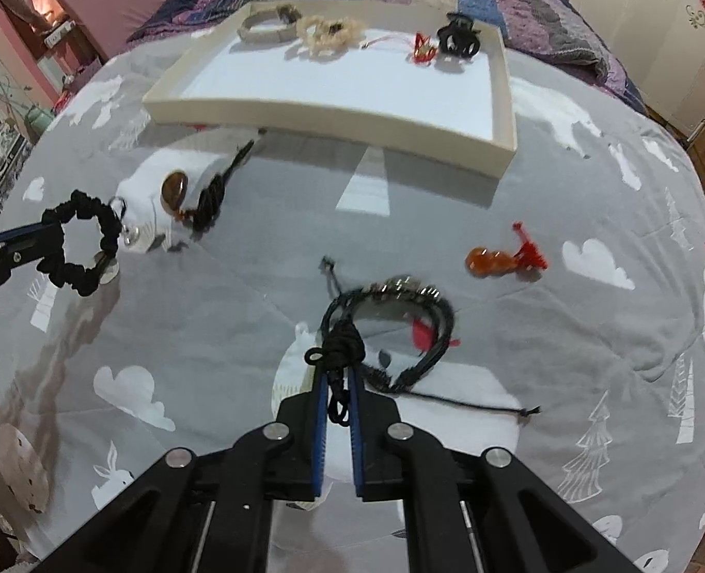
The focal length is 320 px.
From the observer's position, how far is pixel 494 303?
183 mm

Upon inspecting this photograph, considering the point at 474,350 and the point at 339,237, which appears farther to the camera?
the point at 339,237

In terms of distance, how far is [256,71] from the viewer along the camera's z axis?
0.865 feet

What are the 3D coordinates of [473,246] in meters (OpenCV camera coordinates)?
(0.078, -0.026, 0.195)

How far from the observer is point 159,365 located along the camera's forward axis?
6.75 inches

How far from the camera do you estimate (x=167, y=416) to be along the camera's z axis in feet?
0.528

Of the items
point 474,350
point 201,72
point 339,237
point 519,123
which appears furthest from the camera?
point 201,72

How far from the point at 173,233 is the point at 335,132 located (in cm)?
14.1

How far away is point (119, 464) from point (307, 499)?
18.5 cm

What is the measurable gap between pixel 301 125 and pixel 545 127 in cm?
22.5

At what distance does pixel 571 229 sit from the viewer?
20.0cm

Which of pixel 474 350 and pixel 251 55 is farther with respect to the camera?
pixel 251 55

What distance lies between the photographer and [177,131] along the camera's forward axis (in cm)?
23.9

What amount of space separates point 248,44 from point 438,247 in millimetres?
335

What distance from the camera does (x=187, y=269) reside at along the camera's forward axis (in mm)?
193

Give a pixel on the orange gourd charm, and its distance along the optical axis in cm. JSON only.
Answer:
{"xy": [492, 261], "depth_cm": 18.7}

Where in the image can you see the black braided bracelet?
(401, 309)

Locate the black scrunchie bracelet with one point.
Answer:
(81,244)

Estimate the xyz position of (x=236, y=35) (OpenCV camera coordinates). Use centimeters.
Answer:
(-14.4, -32.6, 29.7)

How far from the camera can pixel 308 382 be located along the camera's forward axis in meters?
0.169
